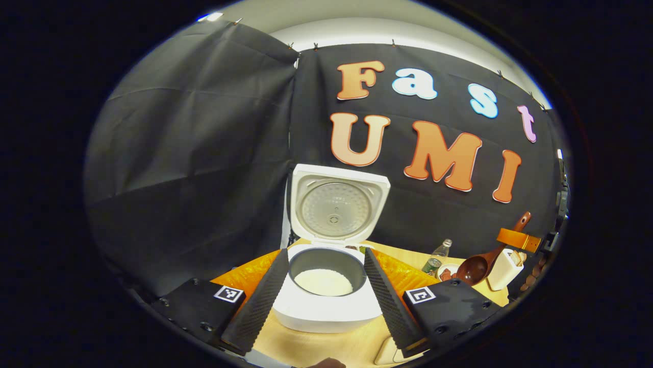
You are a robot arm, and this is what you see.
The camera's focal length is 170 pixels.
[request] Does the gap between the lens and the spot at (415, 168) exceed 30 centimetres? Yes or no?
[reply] Yes.
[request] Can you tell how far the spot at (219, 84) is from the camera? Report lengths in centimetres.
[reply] About 46.6 centimetres from the camera.
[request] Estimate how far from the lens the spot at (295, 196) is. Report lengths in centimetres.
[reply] 39.8 centimetres.
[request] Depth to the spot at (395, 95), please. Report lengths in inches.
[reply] Close to 25.6 inches.
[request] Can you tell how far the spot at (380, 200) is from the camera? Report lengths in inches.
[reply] 14.9 inches from the camera.
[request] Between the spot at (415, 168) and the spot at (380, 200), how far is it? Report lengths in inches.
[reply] Roughly 17.0 inches.
